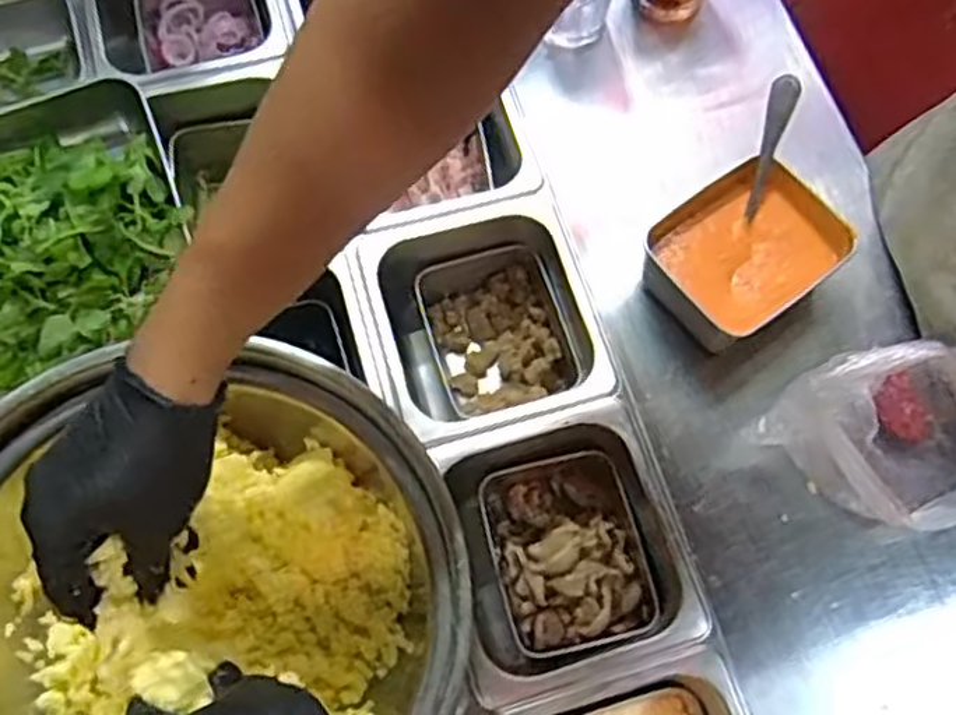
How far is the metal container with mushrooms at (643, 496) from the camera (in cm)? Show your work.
Edge pixels: (517, 424), (594, 676)
Real size ≈ 19.0 cm
Apparent size = √((594 - 517)² + (676 - 424)²) = 264 px
Focal length ≈ 880 px
Depth = focal length · real size / apparent size = 880 · 19.0 / 264 = 63.3 cm
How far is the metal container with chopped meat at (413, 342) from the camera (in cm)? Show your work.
Edge pixels: (453, 213), (514, 421)
Real size ≈ 17.1 cm
Apparent size = √((514 - 453)² + (421 - 213)²) = 217 px
Depth = focal length · real size / apparent size = 880 · 17.1 / 217 = 69.3 cm
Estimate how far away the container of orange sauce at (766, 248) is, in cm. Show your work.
Edge pixels: (665, 309), (815, 191)
Real size ≈ 14.3 cm
Apparent size = √((815 - 665)² + (309 - 191)²) = 191 px
Depth = focal length · real size / apparent size = 880 · 14.3 / 191 = 65.9 cm
